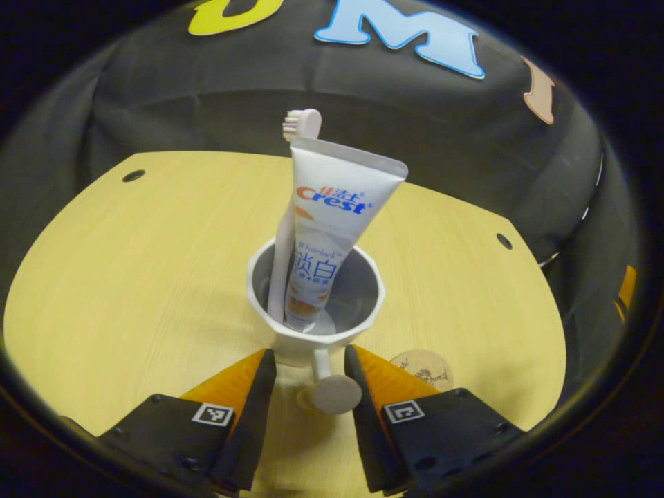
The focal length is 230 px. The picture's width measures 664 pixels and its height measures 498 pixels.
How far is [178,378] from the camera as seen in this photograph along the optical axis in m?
0.141

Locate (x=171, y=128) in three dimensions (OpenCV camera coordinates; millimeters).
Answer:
(-439, -397, 412)

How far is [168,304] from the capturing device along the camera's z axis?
193mm

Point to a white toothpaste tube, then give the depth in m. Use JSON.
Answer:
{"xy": [329, 220], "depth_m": 0.098}

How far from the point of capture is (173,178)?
0.370 metres

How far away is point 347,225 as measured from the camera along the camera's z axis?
0.098 metres

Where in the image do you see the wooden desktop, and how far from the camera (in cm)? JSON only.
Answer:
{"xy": [142, 277], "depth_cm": 20.5}

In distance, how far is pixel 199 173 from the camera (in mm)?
397

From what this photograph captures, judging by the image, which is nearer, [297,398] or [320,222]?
[320,222]

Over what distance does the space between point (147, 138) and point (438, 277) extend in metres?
0.861

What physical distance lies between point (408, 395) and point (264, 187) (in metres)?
0.408

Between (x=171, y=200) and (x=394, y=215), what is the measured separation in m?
0.421

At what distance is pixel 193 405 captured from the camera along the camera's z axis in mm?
57

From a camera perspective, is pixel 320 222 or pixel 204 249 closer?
pixel 320 222

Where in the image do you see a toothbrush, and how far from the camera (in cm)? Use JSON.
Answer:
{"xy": [300, 125], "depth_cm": 9.5}

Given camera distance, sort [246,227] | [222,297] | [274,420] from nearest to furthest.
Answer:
[274,420] < [222,297] < [246,227]

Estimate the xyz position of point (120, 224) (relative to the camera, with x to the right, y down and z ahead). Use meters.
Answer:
(-0.365, -0.054, 0.252)

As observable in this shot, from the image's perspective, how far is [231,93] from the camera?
1.167 ft

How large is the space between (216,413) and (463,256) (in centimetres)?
43.6

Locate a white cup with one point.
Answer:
[360,297]

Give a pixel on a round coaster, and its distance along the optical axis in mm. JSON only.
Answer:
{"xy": [422, 366], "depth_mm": 207}

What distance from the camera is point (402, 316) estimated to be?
9.99 inches
